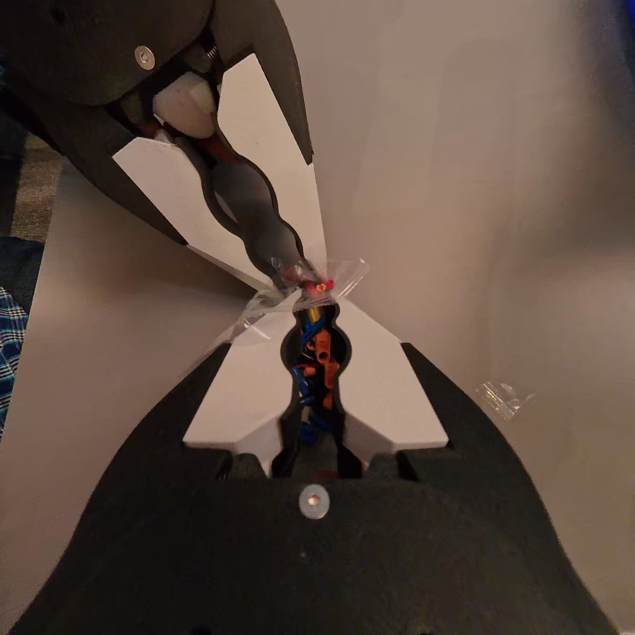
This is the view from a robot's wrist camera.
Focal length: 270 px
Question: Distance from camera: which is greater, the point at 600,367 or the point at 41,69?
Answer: The point at 600,367 is further.

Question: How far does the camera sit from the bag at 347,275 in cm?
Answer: I'd estimate 15.4 centimetres.

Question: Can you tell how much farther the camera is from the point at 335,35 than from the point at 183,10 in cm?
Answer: Something like 12.7 centimetres.

